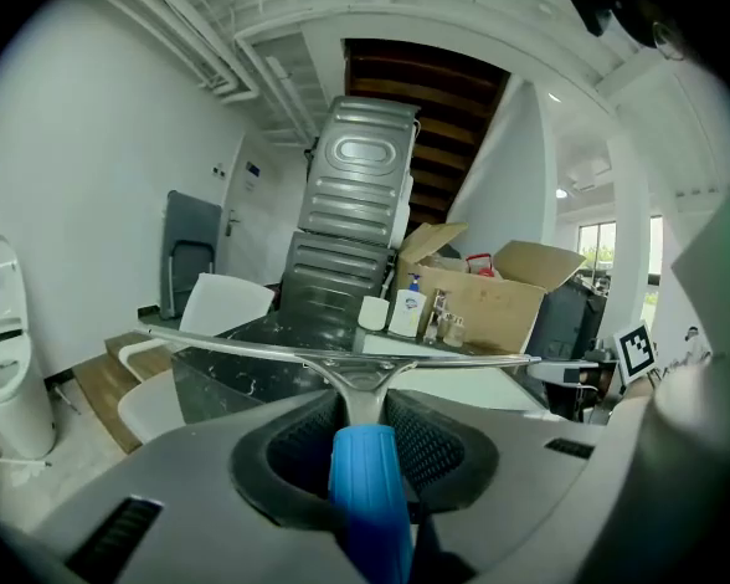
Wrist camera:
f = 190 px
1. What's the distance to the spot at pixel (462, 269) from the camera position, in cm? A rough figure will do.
75 centimeters
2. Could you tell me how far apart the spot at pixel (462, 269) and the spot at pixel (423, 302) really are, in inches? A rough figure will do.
12 inches
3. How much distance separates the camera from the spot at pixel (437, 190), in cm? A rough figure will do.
214 centimeters
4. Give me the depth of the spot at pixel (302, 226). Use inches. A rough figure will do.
36 inches
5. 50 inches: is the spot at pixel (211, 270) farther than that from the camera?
yes
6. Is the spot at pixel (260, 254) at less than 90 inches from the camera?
no
